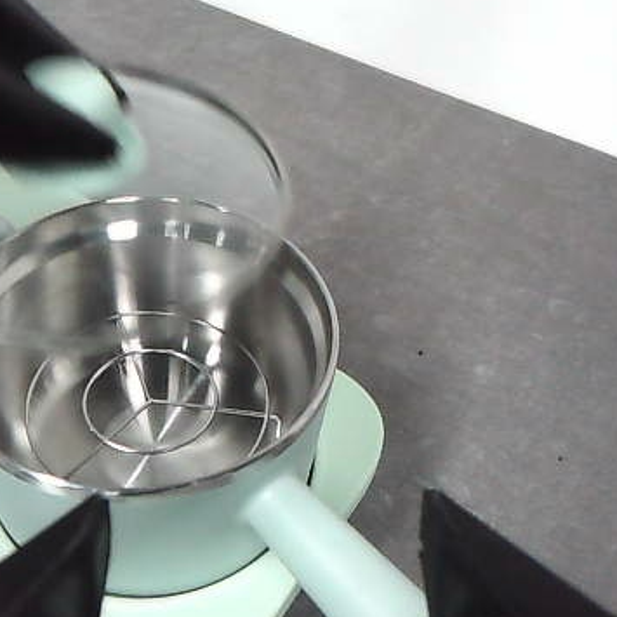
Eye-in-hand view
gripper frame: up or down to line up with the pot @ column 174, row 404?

Down

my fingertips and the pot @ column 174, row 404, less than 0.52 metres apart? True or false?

True

